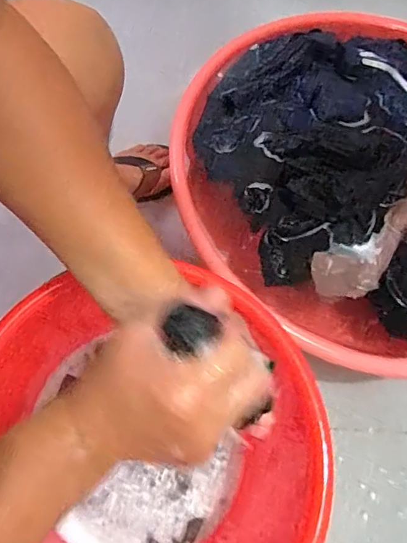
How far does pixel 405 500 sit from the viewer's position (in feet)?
2.615

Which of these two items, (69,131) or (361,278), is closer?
(69,131)

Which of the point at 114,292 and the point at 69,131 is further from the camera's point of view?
the point at 114,292

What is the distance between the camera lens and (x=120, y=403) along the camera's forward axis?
0.306m

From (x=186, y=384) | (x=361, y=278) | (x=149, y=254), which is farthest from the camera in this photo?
(x=361, y=278)

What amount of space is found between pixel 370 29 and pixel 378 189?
310 mm

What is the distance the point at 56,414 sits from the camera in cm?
31.1

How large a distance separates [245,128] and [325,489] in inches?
18.86

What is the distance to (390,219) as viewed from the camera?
709 millimetres

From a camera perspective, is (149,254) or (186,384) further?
(149,254)

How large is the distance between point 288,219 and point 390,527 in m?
0.467

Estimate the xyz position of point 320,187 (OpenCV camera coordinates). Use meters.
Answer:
(0.155, -0.119, 0.687)

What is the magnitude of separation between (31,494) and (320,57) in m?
0.721

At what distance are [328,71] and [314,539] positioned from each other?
24.54 inches

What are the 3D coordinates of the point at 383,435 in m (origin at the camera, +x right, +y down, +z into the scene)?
(0.263, 0.238, 0.810)

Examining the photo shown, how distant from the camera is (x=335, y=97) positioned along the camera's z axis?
2.454ft

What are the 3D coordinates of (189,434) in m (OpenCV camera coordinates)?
(-0.011, 0.093, 0.301)

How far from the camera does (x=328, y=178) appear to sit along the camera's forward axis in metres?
0.687

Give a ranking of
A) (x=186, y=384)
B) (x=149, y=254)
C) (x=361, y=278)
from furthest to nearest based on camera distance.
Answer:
(x=361, y=278) > (x=149, y=254) > (x=186, y=384)

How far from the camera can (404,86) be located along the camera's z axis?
78.4 cm

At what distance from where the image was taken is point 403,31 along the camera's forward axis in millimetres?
819

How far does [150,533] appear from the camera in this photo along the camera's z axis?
63.7 centimetres

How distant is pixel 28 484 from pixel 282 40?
0.724 meters
